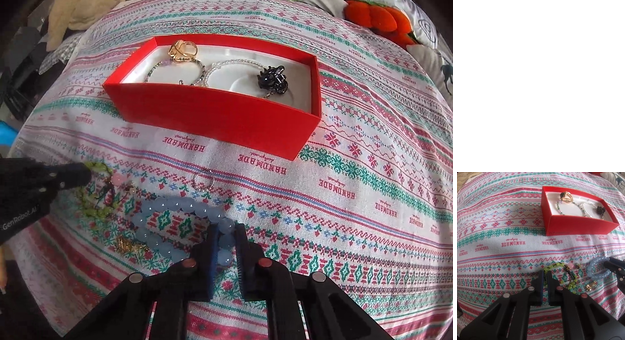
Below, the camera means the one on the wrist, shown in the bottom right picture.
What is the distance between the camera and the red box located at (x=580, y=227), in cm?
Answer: 12.4
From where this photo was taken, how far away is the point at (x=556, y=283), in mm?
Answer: 88
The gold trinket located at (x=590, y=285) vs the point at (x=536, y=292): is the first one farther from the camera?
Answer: yes
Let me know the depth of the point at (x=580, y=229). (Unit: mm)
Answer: 132
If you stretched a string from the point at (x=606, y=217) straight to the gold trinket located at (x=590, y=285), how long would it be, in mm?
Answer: 170
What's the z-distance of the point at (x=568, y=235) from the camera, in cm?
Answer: 15.0
